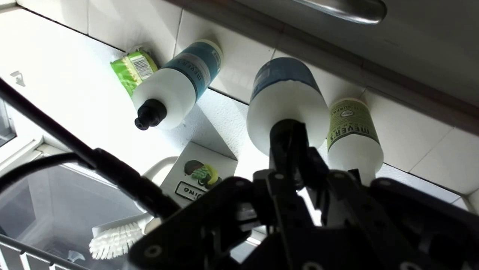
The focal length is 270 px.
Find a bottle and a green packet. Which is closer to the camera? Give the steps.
Bottle: pixel (165, 96), depth ≈ 29.9 cm
Green packet: pixel (133, 68), depth ≈ 46.1 cm
Compare the depths: 29.9 < 46.1
Closer to the camera: bottle
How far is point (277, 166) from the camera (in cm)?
14.3
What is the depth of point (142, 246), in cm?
8.5
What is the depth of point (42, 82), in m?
0.547
